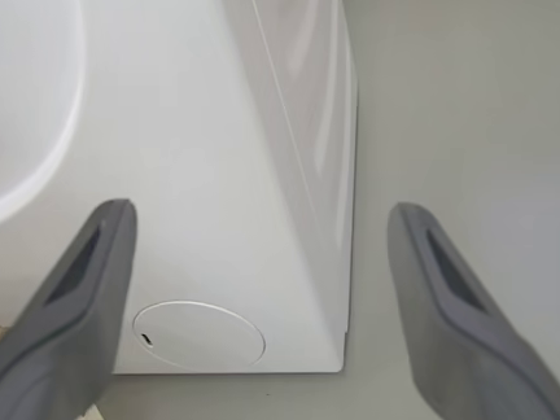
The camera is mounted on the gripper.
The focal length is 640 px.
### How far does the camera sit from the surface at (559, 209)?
Roughly 23.4 inches

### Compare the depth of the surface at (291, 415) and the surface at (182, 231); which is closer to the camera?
The surface at (182, 231)

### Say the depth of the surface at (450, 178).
Roughly 25.7 inches

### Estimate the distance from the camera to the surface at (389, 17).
Roughly 34.9 inches

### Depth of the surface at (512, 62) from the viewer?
Roughly 29.6 inches

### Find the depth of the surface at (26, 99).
Roughly 14.3 inches

